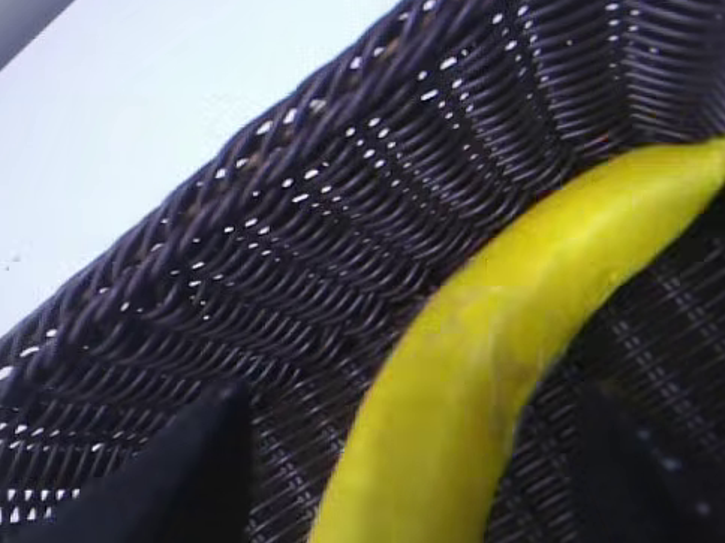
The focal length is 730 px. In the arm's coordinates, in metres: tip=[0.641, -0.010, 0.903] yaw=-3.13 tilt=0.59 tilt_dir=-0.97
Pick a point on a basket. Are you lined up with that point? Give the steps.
Basket: at (604, 30)
Going straight down, the gripper lands at: (553, 382)
Offset right in the image: about 0.023 m
Offset up in the image: about 0.110 m
Image right, in the arm's axes = (cos(yaw), sin(yaw)) = (cos(-3.13), sin(-3.13)) = (-1.000, -0.012)
Image up, in the arm's axes = (-sin(yaw), cos(yaw)) = (0.012, -1.000)
Move = offset right * image right + offset up * image up = 0.023 * (-1.000, -0.012) + 0.110 * (0.012, -1.000) = (-0.022, -0.110) m
New position = tip + move = (0.641, -0.010) + (-0.022, -0.110) = (0.619, -0.120) m
Length of the move = sqrt((-0.022)^2 + (-0.110)^2) = 0.112 m
Lined up (within 0.02 m)? 0.112 >= 0.02, so no
